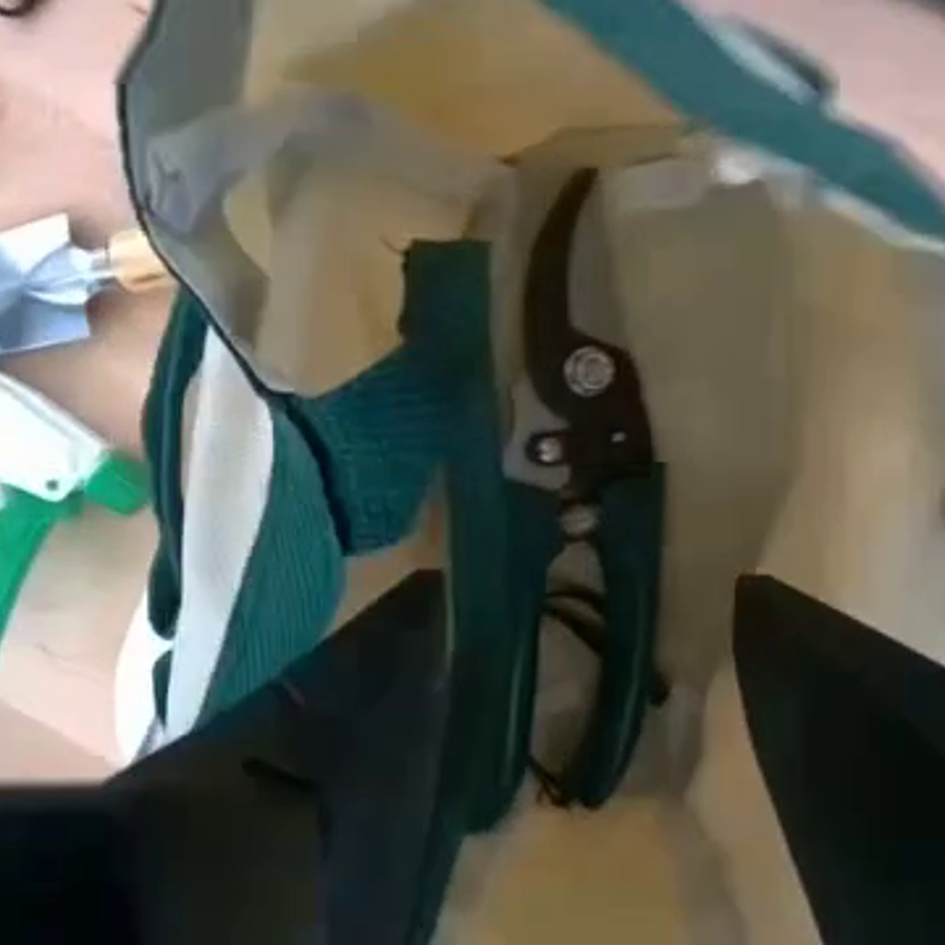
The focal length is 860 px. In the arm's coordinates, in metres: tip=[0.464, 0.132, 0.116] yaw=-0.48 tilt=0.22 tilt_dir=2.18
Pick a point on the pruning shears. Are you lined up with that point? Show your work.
Pruning shears: at (578, 450)
Spot straight below the gripper: (653, 422)
Error right in the picture ≈ -0.020 m
Error up in the picture ≈ -0.008 m
Picture right, in the arm's axes = (cos(yaw), sin(yaw)) = (cos(-0.48), sin(-0.48)) = (0.887, -0.462)
Picture up, in the arm's axes = (-sin(yaw), cos(yaw)) = (0.462, 0.887)
Move = error right * picture right + error up * picture up = -0.020 * (0.887, -0.462) + (-0.008) * (0.462, 0.887) = (-0.021, 0.002) m
Target = tip + move = (0.464, 0.132) + (-0.021, 0.002) = (0.443, 0.134) m
Distance to move = sqrt((-0.021)^2 + 0.002^2) = 0.021 m
Lined up (within 0.02 m)? 0.021 >= 0.02, so no
